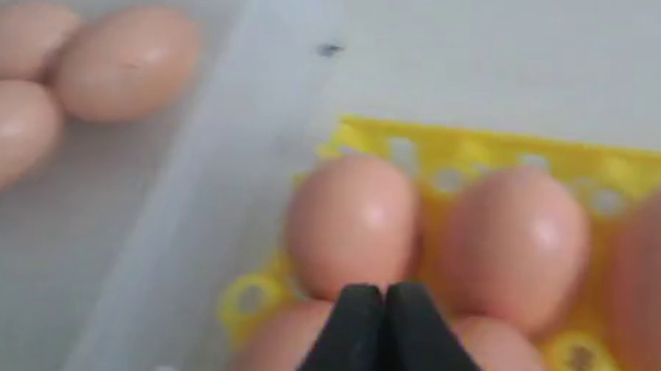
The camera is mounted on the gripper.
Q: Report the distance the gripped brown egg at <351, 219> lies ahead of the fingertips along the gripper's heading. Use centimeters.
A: About 7.8 centimeters.
